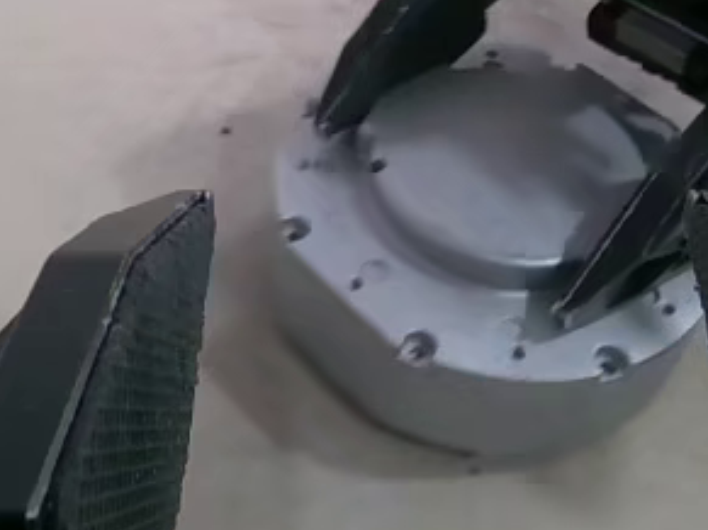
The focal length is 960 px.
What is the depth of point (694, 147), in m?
0.167
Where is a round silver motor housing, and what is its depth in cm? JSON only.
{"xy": [436, 224], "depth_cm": 17.4}
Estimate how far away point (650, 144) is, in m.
0.198
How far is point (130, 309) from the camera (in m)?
0.075
